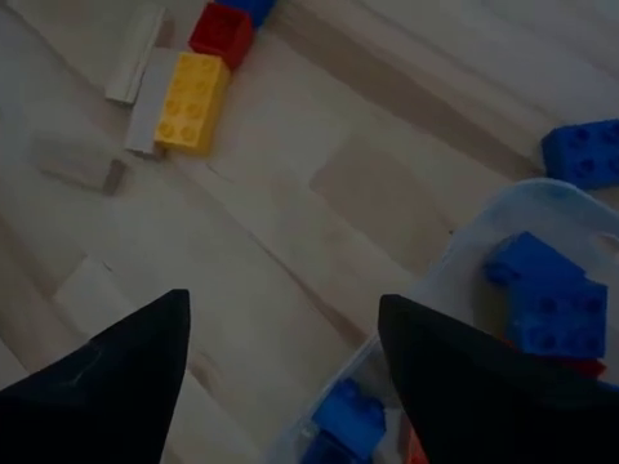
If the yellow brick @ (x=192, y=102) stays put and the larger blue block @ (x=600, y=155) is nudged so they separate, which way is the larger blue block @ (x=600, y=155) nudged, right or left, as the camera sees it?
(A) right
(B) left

(A)

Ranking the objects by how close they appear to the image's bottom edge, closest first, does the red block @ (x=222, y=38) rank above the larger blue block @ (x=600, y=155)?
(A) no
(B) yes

(A)

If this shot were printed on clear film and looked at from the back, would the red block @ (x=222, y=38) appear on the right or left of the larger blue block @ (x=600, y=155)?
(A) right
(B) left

(A)

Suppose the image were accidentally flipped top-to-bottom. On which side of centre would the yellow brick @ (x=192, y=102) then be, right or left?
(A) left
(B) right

(A)

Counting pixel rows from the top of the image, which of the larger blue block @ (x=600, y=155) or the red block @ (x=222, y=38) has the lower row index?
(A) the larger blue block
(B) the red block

(B)

